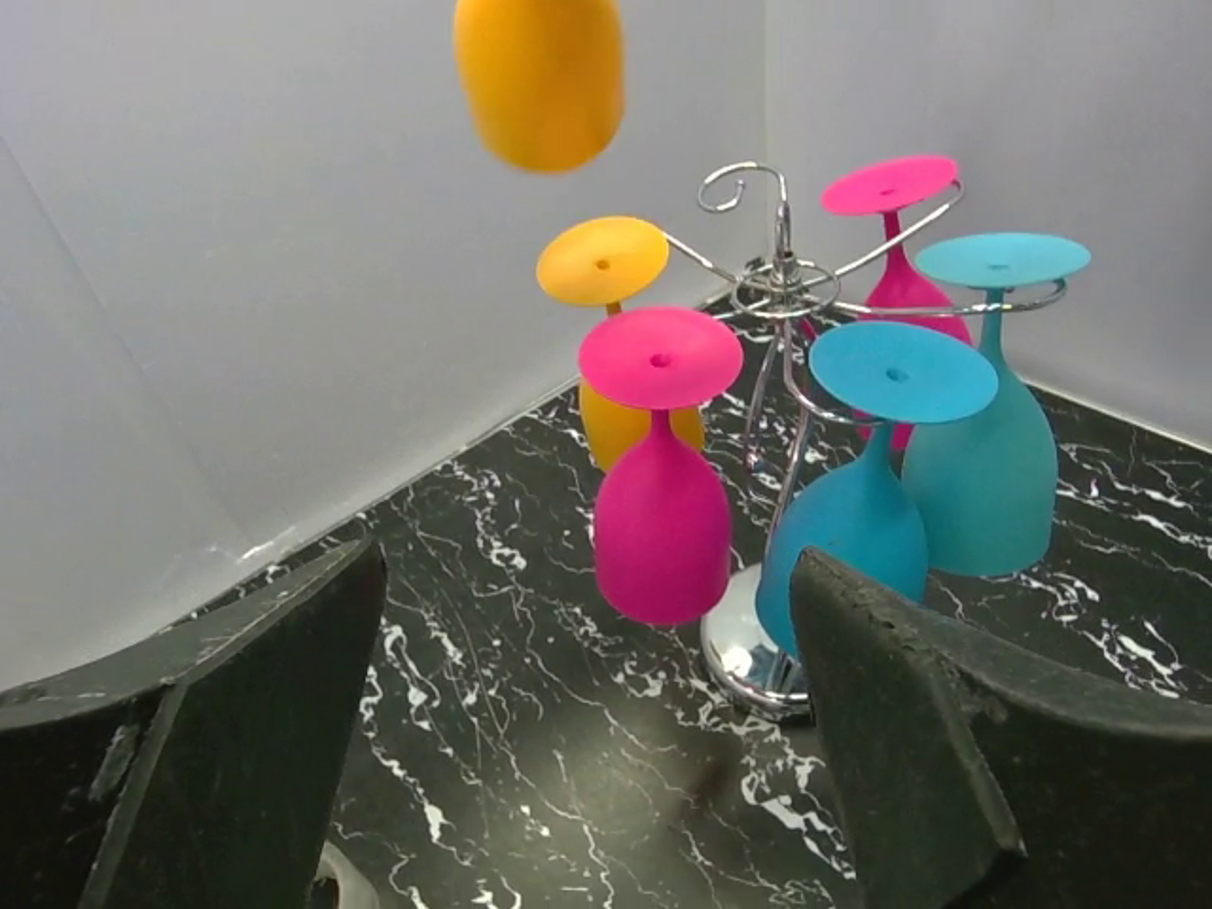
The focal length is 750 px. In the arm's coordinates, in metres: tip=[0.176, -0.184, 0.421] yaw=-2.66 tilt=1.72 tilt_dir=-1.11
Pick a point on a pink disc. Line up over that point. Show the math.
Pink disc: pixel (663, 358)
Spot straight below the gripper: below the picture
Error right in the picture: about 0.021 m
Error up in the picture: about 0.191 m
Picture right, in the arm's axes = (cos(yaw), sin(yaw)) = (cos(-2.66), sin(-2.66)) = (-0.886, -0.463)
Picture up, in the arm's axes = (-sin(yaw), cos(yaw)) = (0.463, -0.886)
Move = error right * picture right + error up * picture up = 0.021 * (-0.886, -0.463) + 0.191 * (0.463, -0.886) = (0.070, -0.179) m
Target = tip + move = (0.176, -0.184) + (0.070, -0.179) = (0.246, -0.363) m
Length of the move = sqrt(0.070^2 + (-0.179)^2) = 0.192 m
Lined up before moving (within 0.02 m)? 0.192 >= 0.02, so no
